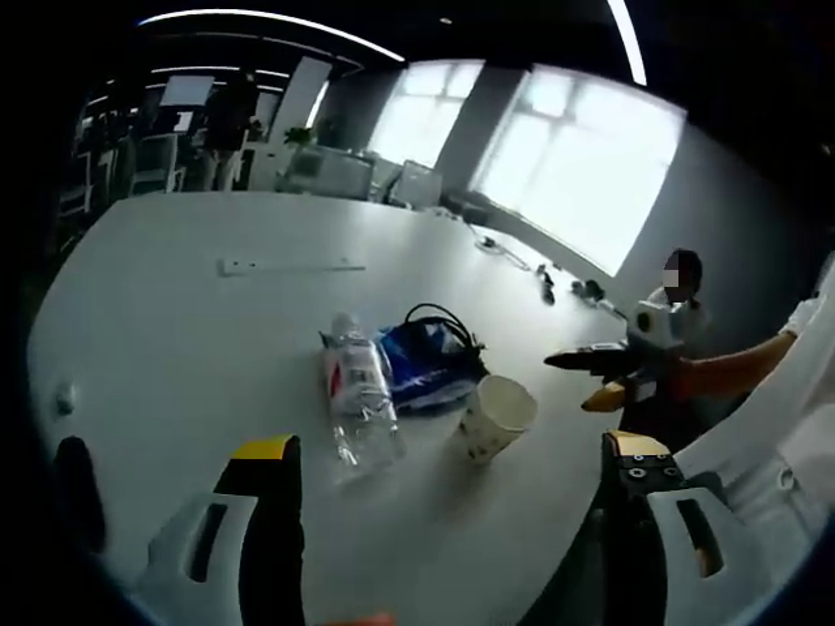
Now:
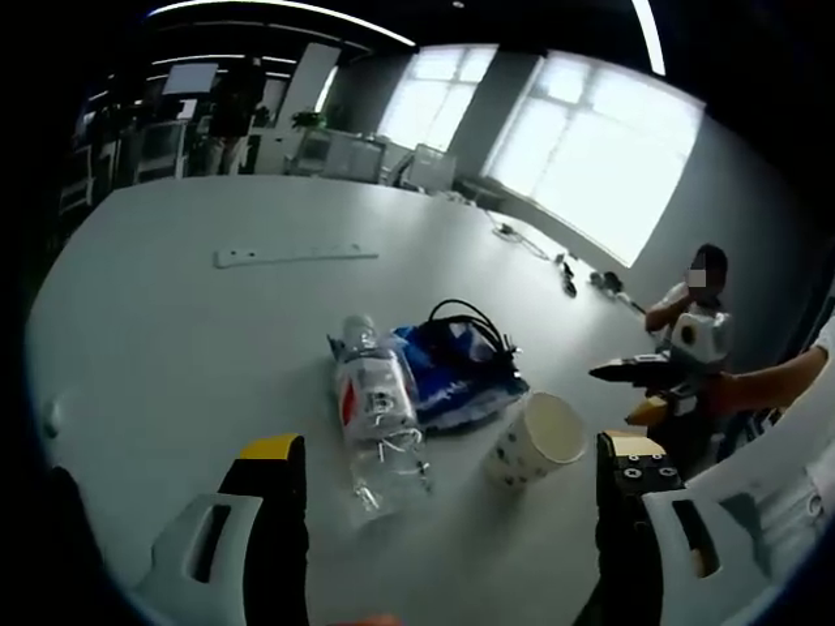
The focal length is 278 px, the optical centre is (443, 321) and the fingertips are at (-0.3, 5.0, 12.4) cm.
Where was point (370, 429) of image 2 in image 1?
[353, 403]
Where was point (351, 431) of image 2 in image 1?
[336, 402]
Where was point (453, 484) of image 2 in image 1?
[423, 454]
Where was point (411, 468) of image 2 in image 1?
[387, 437]
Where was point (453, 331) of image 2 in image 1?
[427, 331]
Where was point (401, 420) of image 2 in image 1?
[379, 397]
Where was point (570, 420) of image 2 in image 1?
[524, 399]
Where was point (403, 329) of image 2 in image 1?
[384, 330]
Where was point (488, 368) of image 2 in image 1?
[457, 361]
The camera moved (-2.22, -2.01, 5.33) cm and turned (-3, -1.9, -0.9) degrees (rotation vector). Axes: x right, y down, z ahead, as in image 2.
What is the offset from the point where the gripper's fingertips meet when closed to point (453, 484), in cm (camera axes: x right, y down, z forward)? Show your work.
Match in image 1: (423, 454)
Lens distortion: too large to triangulate
Depth ≈ 21.0 cm
Right of the camera ≈ 0.9 cm
Down from the camera ≈ 14.1 cm
From the fingertips = (right, down, depth) - fingertips = (0.9, 14.1, 21.0) - (-0.3, 5.0, 12.4) = (1.2, 9.1, 8.6) cm
Between the fingers? no
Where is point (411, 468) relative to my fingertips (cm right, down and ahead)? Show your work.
Match in image 1: (387, 437)
Lens distortion: too large to triangulate
Depth ≈ 16.6 cm
Right of the camera ≈ -2.1 cm
Down from the camera ≈ 9.9 cm
From the fingertips = (right, down, depth) - fingertips = (-2.1, 9.9, 16.6) - (-0.3, 5.0, 12.4) = (-1.8, 4.9, 4.2) cm
Between the fingers? no
